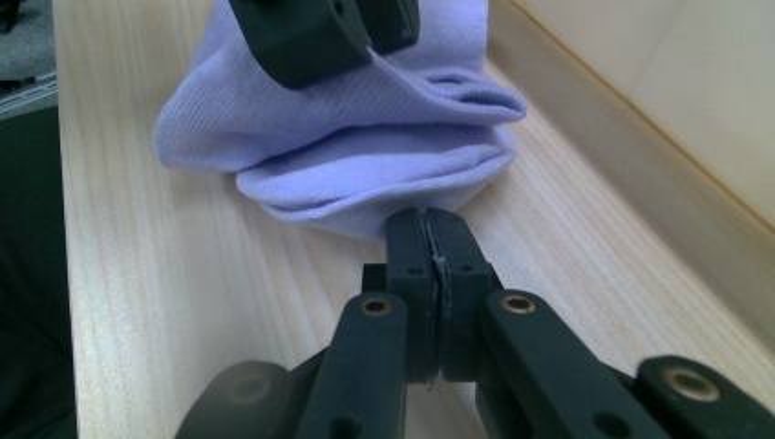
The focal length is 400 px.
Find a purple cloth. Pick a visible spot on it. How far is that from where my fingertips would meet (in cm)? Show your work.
Where the fingertips would meet: pixel (418, 242), depth ≈ 11.2 cm
Purple cloth: pixel (357, 149), depth ≈ 9.7 cm
Forward = object depth − fingertip depth = 9.7 − 11.2 = -1.5 cm
Right of the fingertips ≈ -1.6 cm
Down from the fingertips ≈ -2.4 cm
Straight-line distance = √(forward² + right² + down²) = √((-1.5)² + (-1.6)² + (-2.4)²) = 3.3 cm
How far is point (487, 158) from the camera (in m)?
0.098
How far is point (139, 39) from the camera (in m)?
0.173
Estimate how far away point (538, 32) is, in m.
0.158
